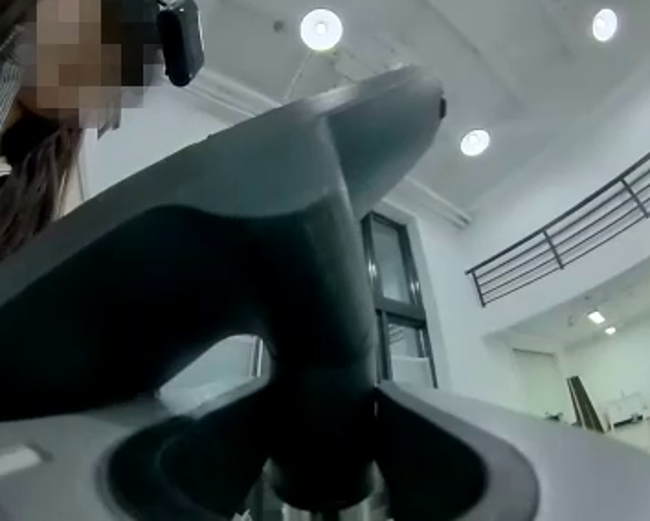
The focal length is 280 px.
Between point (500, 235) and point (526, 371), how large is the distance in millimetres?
3017

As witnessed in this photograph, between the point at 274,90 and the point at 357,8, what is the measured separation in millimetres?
1870

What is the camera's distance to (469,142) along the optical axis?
4195 mm

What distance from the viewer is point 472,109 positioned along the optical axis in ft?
14.214

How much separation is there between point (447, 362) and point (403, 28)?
5.055 meters

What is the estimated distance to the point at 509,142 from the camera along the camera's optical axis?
466.8 centimetres

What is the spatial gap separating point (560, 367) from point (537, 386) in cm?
65.4

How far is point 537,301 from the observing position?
385.6cm

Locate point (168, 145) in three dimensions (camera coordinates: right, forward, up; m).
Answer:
(-2.073, 3.181, 1.497)

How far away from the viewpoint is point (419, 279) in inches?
181.83

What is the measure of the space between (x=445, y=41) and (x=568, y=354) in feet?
21.253

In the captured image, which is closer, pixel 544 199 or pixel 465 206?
pixel 544 199

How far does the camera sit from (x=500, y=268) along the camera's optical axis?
15.218 feet

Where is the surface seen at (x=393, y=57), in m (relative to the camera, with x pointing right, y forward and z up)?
(1.113, 3.720, 3.227)

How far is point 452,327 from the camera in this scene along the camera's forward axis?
4138 mm

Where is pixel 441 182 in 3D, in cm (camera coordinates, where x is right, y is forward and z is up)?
(244.2, 540.3, 161.4)

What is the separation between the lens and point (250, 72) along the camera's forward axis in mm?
3887

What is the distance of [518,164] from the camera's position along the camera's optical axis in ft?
16.057

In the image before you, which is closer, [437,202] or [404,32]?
[404,32]

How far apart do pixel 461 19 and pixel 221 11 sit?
12.105ft
